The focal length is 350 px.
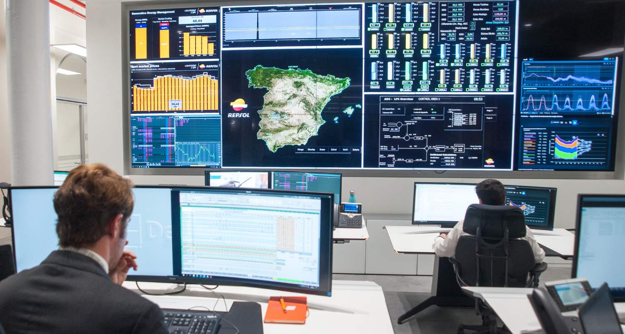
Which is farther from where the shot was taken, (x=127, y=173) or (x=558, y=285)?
(x=127, y=173)

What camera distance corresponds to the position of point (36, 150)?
2.28m

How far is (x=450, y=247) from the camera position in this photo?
226cm

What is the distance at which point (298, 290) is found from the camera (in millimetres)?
1277

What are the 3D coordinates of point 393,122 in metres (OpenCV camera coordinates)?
(0.85, -0.47, 3.62)

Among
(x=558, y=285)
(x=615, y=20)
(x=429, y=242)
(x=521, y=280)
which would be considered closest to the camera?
(x=558, y=285)

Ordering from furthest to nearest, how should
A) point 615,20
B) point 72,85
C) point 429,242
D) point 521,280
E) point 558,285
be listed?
point 72,85, point 615,20, point 429,242, point 521,280, point 558,285

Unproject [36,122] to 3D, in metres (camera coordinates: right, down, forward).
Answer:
(-1.81, -0.29, 2.27)

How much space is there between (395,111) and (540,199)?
153 centimetres

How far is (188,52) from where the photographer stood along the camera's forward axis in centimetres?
374

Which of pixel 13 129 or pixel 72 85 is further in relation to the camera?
pixel 72 85

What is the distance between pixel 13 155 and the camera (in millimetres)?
2264

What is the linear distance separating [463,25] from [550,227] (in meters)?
2.09

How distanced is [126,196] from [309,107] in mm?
2928

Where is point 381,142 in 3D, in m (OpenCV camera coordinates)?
(0.73, -0.26, 3.65)

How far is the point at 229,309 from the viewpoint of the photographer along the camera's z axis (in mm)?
1283

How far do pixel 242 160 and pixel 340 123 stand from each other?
44.4 inches

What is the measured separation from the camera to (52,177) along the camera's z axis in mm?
2408

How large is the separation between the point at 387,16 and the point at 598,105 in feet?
7.58

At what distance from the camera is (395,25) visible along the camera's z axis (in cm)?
356

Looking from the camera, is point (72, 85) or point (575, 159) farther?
point (72, 85)

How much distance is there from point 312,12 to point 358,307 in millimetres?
3145

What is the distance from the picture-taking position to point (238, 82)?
3725 millimetres
